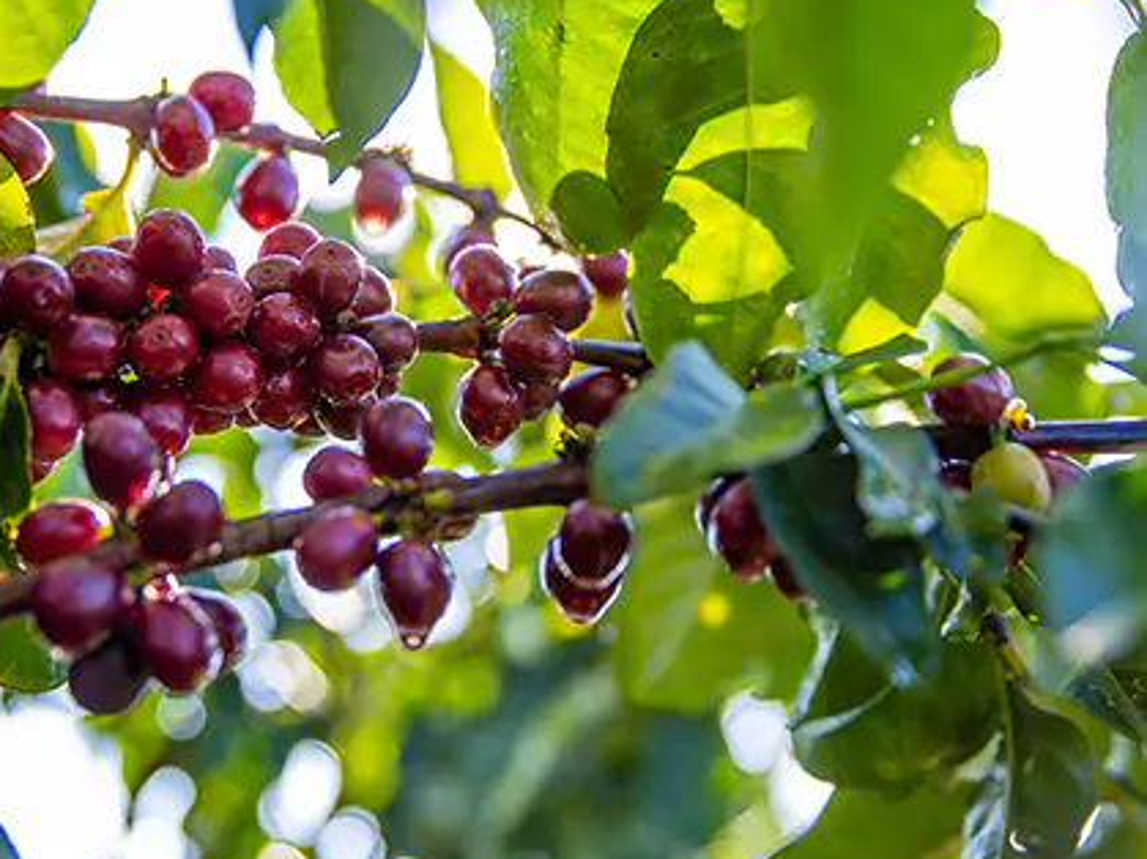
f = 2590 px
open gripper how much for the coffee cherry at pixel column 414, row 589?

Maybe 1.0 cm.

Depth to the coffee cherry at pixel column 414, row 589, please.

Roughly 37.2 cm.

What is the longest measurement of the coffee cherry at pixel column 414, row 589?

It's 1.6 cm long.

